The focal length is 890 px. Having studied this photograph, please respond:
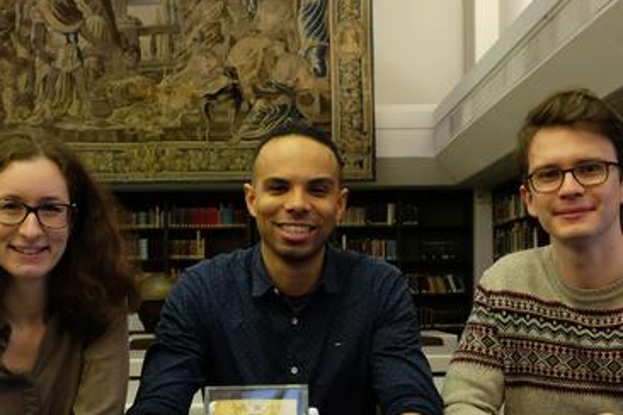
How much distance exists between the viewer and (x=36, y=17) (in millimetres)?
9874

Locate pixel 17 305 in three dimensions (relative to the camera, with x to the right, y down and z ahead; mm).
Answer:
(-544, 181, 1636)

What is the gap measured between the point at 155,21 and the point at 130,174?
174cm

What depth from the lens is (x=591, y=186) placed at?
62.1 inches

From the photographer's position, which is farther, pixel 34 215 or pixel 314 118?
pixel 314 118

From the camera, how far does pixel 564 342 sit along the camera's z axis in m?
1.61

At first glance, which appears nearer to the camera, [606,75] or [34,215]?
[34,215]

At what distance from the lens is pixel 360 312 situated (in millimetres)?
1774

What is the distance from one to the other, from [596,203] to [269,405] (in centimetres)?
70

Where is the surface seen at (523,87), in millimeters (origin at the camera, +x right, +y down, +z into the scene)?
(1586, -887, 6857)

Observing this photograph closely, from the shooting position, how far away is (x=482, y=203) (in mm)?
10414

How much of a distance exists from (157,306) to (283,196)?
10.1ft

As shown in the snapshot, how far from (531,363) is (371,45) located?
8542mm

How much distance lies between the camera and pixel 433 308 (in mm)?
10562

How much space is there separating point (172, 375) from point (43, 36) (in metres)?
8.89

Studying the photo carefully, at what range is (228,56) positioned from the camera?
393 inches

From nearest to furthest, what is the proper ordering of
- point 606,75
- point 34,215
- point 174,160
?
point 34,215, point 606,75, point 174,160

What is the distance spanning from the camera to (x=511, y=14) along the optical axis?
975 cm

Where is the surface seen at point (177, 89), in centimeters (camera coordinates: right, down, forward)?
(-145, -127, 986)

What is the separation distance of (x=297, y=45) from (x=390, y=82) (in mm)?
1474

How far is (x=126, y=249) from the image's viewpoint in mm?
1720

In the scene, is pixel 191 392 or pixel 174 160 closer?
pixel 191 392

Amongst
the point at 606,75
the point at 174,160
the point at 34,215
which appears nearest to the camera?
the point at 34,215
